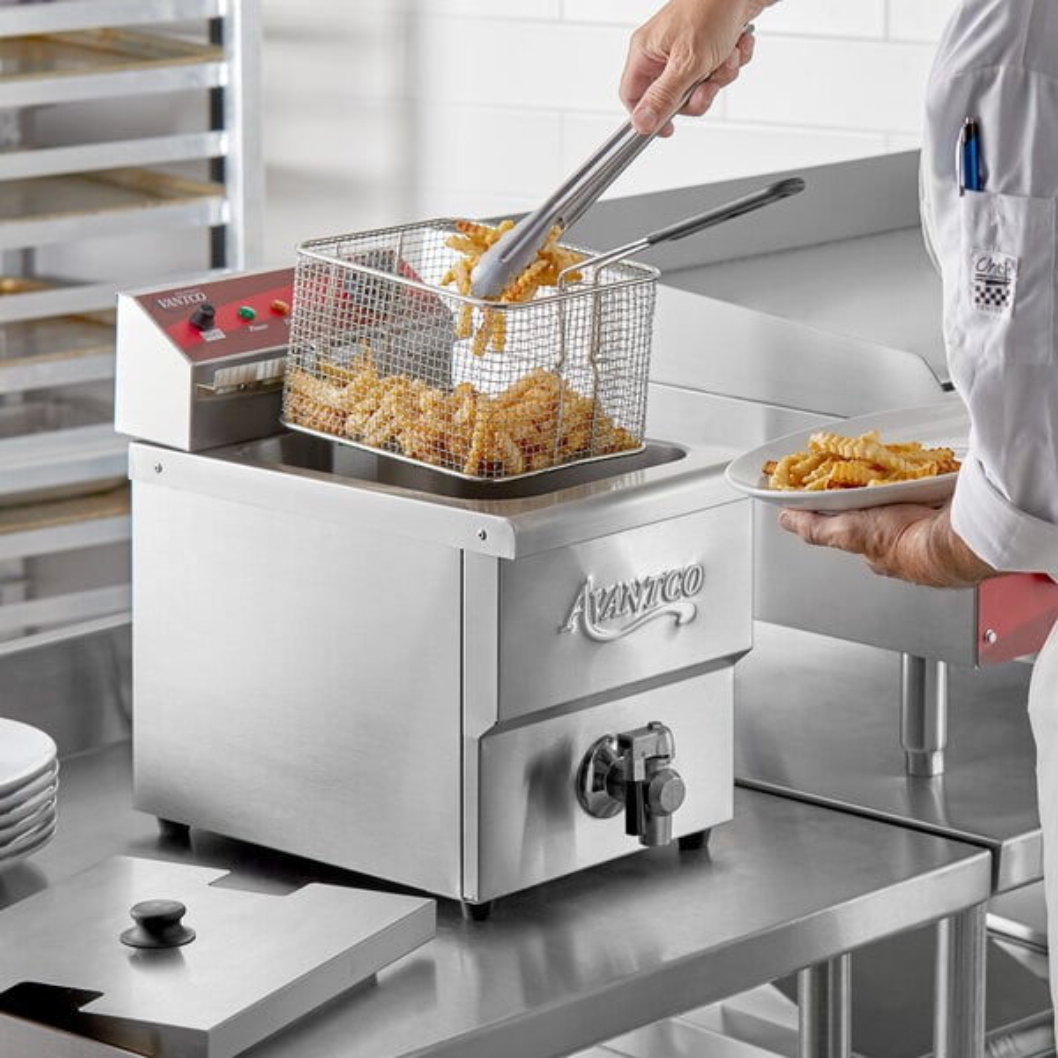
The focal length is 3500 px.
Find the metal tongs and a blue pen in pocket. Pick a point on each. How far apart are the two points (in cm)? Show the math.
Metal tongs: at (563, 207), depth ≈ 238.6 cm
Blue pen in pocket: at (970, 157), depth ≈ 226.7 cm
Gap across the image ≈ 26.4 cm
Depth gap = 238.6 - 226.7 = 11.9 cm
Total distance = √(gap across the image² + depth gap²) = √(26.4² + 11.9²) = 29.0 cm
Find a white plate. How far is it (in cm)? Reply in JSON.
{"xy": [854, 499], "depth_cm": 242.2}
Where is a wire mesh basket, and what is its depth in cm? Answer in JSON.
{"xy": [466, 358], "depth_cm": 238.5}
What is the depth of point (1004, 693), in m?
2.917
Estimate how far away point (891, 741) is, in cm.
277.8
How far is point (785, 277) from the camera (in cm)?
329.6
